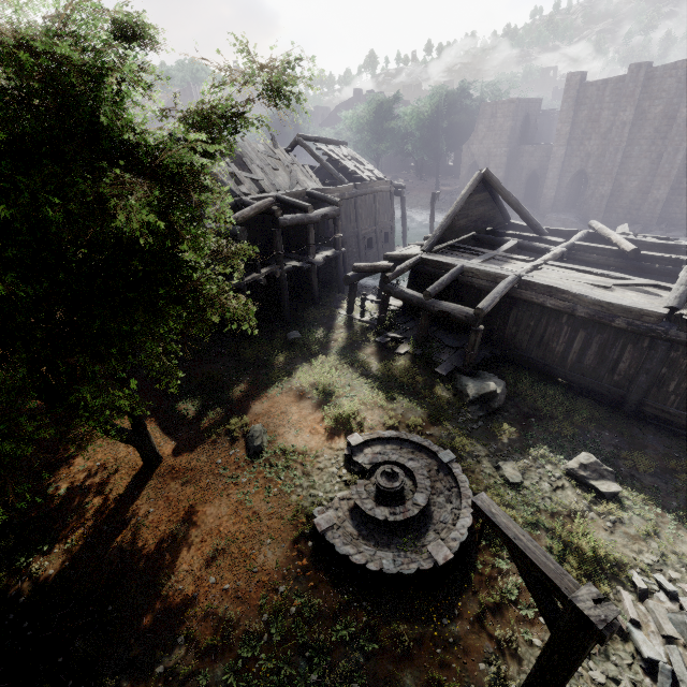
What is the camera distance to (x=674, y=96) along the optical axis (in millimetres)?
27625

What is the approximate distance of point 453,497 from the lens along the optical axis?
8.84m

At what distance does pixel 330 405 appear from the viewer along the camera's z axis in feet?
40.8

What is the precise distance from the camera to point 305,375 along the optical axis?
13797 millimetres

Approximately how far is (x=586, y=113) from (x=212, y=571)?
44697mm

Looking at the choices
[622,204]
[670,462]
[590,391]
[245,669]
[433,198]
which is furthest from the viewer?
[622,204]

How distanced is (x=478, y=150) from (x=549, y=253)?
33004mm

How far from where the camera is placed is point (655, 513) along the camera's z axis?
8.81 meters

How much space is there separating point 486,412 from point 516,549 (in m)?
8.58

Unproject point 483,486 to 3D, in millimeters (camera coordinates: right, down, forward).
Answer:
(3897, 3986, 9555)

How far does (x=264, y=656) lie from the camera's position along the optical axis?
655 centimetres

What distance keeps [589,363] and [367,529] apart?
9824mm

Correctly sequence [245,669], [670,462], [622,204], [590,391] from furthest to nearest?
[622,204] > [590,391] > [670,462] > [245,669]

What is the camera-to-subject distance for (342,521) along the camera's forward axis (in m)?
8.52

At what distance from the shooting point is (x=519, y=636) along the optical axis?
265 inches

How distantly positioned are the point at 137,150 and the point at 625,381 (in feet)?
47.9

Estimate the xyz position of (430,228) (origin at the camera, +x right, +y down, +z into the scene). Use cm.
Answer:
(708, -934, 2781)

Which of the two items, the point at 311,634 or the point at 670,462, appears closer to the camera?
the point at 311,634

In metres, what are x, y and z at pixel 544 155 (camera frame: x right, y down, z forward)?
(21.72, -20.33, 37.06)

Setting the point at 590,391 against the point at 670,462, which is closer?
the point at 670,462

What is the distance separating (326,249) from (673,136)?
3148 centimetres

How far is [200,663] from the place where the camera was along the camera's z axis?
6.52 m

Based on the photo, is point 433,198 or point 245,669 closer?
point 245,669
